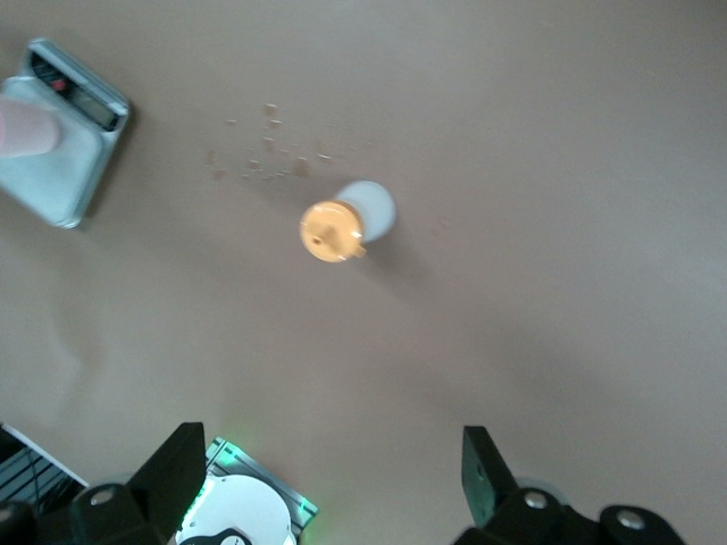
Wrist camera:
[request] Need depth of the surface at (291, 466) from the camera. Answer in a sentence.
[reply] Its depth is about 66.3 cm.
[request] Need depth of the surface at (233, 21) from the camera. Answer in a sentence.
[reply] Its depth is about 50.9 cm.
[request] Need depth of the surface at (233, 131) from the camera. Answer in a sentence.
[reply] Its depth is about 54.4 cm.
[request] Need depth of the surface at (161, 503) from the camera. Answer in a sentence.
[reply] Its depth is about 11.8 cm.
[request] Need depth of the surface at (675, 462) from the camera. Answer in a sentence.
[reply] Its depth is about 54.4 cm.
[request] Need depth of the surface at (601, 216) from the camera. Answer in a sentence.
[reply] Its depth is about 48.7 cm.
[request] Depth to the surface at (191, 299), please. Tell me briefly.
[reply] 62.0 cm, roughly.
